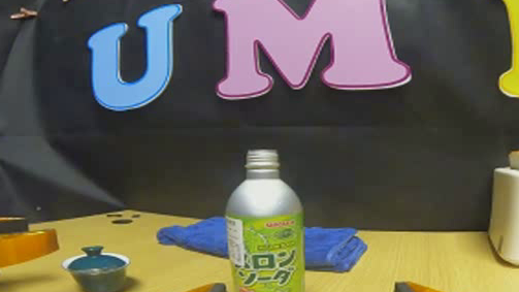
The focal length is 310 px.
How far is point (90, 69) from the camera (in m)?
0.573
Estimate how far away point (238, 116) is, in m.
0.556
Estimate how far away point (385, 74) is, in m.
0.461
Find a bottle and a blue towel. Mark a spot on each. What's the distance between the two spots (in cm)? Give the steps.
Bottle: pixel (266, 247), depth ≈ 23.0 cm
Blue towel: pixel (334, 250), depth ≈ 38.8 cm
Gap in the image plane ≈ 7.7 cm
Depth gap = 38.8 − 23.0 = 15.8 cm
Distance = √(gap in the image plane² + depth gap²) = √(7.7² + 15.8²) = 17.6 cm
